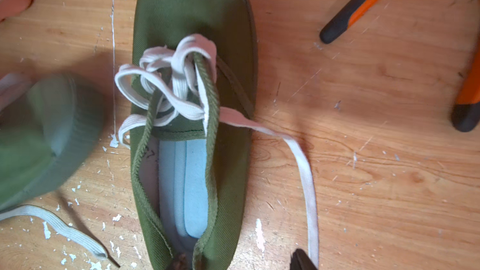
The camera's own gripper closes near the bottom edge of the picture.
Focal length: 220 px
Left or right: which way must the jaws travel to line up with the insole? left
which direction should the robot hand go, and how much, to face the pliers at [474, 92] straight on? right 16.0 cm; up 4.7 cm
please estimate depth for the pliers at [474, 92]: approx. 14.9 cm
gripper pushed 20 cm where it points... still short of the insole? no
